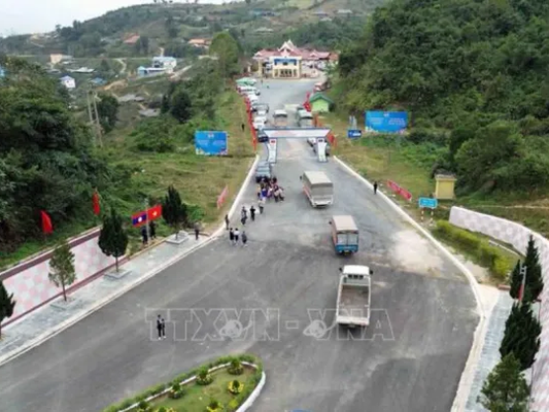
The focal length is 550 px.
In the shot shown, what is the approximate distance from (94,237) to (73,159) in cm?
579

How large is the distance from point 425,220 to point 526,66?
31.4 metres

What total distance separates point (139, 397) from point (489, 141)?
2778 centimetres

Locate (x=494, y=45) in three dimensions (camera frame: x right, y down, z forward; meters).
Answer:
(24.45, -17.77, 61.75)

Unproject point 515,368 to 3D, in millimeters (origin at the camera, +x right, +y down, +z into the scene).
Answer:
(6361, 4283, 14700)

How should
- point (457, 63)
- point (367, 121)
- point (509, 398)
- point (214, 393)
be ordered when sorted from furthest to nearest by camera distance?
point (457, 63) > point (367, 121) > point (214, 393) > point (509, 398)

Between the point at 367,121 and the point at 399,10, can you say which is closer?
the point at 367,121

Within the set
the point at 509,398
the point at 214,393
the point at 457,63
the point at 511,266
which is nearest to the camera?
the point at 509,398

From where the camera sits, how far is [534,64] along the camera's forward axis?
55.7 meters

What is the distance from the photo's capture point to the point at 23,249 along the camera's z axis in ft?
83.5

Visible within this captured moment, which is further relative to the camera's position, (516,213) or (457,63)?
(457,63)

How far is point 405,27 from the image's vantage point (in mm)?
67354

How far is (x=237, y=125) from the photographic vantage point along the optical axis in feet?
206

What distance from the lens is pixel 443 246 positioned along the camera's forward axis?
99.9 ft

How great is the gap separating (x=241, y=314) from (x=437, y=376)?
8.28m

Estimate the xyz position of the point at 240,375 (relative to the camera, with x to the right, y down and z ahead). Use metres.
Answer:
(-1.18, 5.86, 19.13)

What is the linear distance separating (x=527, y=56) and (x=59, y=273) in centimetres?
5031

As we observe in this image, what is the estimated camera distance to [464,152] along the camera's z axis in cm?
3778

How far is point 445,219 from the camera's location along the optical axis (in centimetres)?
3409

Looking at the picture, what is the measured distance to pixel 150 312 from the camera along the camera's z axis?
23.5 metres

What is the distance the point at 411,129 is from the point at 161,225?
33.2 metres

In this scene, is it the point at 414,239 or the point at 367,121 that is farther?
the point at 367,121

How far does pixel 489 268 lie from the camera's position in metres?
27.5
